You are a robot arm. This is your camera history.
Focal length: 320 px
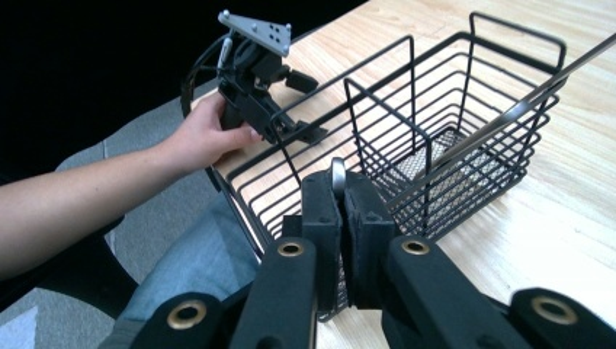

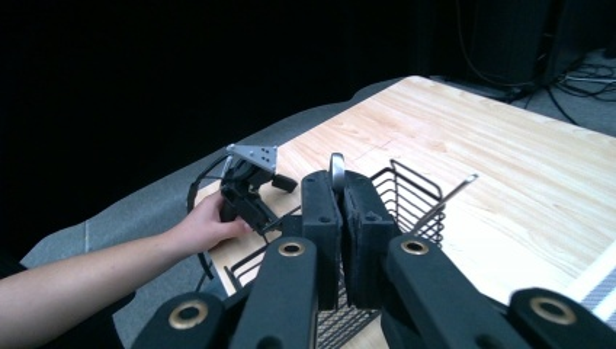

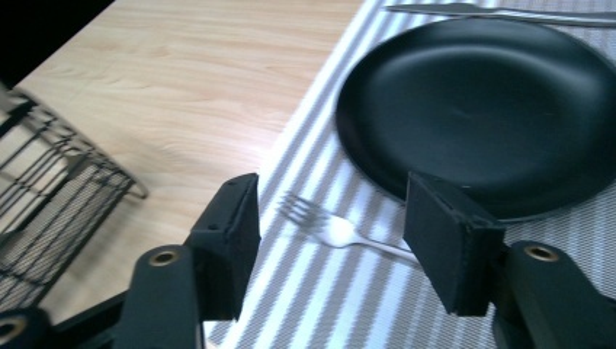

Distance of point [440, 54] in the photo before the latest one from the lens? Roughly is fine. About 160 centimeters
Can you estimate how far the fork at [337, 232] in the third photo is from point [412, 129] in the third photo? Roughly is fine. About 11 centimeters
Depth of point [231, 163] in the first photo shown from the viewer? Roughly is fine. About 39 centimeters
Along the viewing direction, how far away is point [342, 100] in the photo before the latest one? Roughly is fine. About 171 centimeters
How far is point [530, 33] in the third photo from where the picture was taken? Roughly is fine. About 27 centimeters
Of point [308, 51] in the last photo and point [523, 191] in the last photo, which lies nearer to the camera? Point [523, 191] in the last photo
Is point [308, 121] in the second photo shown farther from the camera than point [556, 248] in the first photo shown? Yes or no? Yes
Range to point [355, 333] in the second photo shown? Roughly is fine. About 34 centimeters
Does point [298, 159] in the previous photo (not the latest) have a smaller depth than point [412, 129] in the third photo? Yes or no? No
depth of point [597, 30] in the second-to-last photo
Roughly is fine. About 150 centimeters
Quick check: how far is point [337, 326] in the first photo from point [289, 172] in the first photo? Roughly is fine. About 17 centimeters
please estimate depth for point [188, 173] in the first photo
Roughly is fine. About 37 centimeters
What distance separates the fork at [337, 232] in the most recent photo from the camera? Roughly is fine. About 24 centimeters
